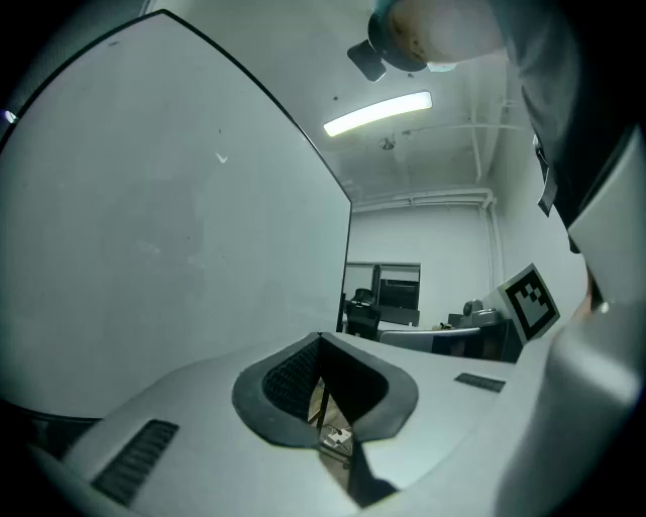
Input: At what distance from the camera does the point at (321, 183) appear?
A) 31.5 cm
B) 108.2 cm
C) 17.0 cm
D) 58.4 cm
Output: D)
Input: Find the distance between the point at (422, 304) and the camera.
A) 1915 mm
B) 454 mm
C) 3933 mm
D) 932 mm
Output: A)
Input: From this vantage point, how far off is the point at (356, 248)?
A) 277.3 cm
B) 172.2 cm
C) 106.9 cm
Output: A)
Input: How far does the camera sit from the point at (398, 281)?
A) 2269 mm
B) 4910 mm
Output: A)
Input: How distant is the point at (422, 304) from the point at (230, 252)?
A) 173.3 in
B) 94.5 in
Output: B)
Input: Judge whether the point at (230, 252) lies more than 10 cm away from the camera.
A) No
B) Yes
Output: B)
